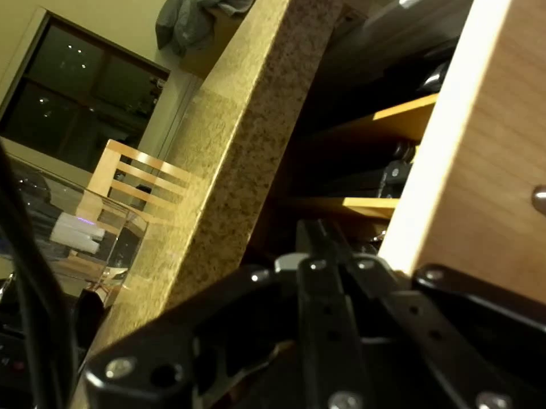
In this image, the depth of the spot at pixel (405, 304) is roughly 103 millimeters.
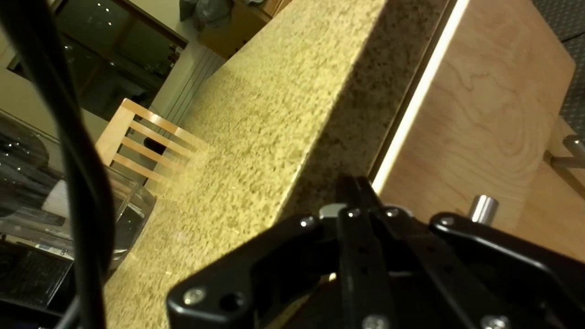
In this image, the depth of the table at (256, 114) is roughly 286 millimeters.
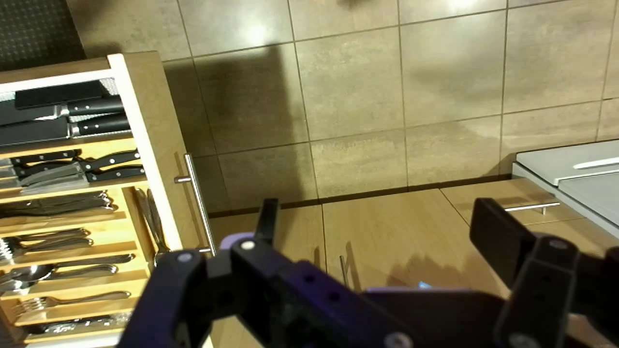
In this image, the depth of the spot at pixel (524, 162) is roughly 1258 millimeters.
